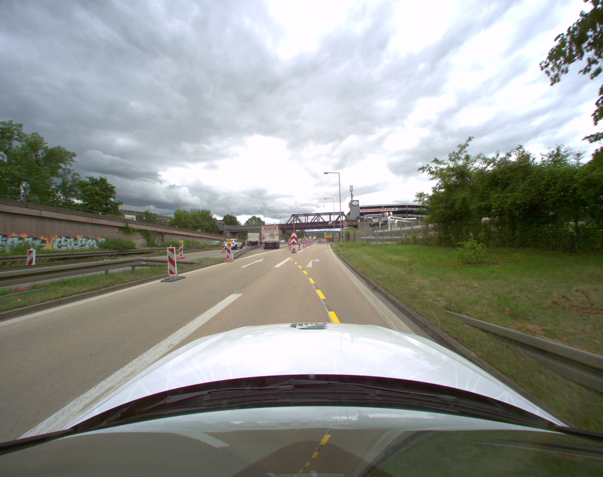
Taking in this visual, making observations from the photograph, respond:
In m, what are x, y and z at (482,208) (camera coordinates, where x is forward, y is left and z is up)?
(11.54, -9.02, 1.46)

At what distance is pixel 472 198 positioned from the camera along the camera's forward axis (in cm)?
1279

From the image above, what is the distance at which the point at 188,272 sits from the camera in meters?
10.6

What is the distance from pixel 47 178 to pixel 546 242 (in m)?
57.3

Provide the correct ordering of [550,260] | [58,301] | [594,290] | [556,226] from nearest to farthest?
[594,290]
[58,301]
[550,260]
[556,226]

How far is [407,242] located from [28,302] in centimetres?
2384

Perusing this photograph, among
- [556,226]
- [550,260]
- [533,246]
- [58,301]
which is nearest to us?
[58,301]

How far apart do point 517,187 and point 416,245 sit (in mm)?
9816

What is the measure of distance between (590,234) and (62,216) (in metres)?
41.4

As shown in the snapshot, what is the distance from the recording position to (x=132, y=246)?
20535 millimetres

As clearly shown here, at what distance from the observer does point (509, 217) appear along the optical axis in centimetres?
1114

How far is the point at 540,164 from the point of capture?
9396 millimetres

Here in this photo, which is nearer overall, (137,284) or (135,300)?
(135,300)

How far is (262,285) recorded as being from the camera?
24.4 feet

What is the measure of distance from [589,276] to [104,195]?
55.7 m

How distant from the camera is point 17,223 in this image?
71.9 feet

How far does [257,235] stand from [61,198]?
1350 inches

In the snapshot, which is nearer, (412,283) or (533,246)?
(412,283)

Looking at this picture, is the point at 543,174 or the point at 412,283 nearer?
the point at 412,283

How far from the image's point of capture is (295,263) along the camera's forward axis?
45.1 ft

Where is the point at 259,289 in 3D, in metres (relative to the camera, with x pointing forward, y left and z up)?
(6.83, 1.40, -1.56)

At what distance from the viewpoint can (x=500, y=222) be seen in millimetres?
11563

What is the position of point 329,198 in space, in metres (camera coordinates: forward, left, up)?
(56.35, -6.08, 9.55)
